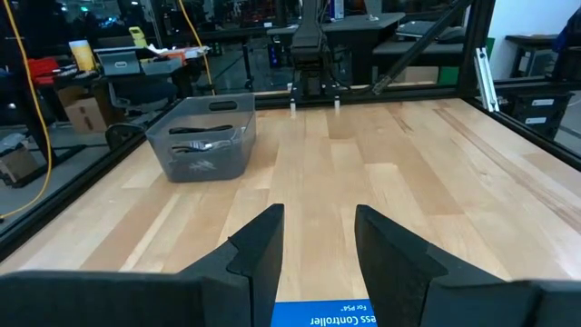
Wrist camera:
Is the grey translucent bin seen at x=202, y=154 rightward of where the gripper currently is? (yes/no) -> No
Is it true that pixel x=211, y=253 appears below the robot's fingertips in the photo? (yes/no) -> Yes.
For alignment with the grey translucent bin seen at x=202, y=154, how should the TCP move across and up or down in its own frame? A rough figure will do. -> Go 15 centimetres left and 8 centimetres down.
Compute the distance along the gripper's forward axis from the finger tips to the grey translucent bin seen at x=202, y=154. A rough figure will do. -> Something like 33 centimetres.
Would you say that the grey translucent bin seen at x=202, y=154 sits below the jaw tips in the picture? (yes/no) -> No.
